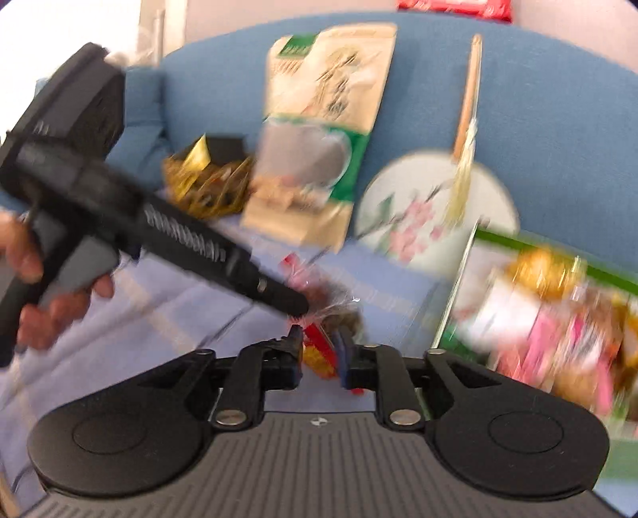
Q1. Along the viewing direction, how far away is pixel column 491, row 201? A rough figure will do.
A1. Its depth is about 28 cm.

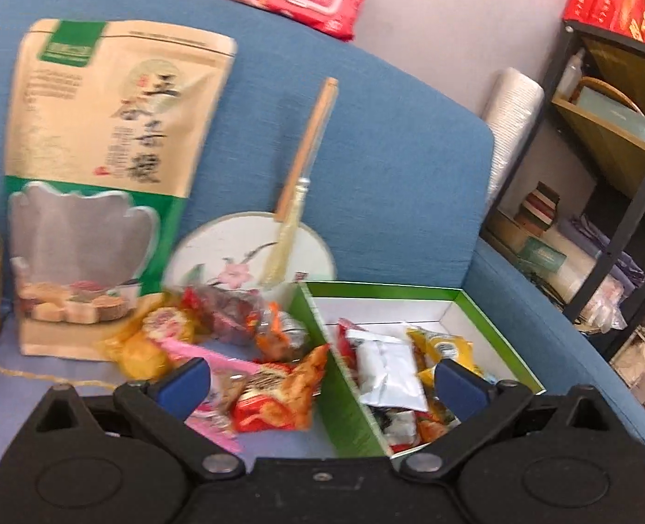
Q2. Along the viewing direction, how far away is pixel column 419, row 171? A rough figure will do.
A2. Its depth is about 42 cm.

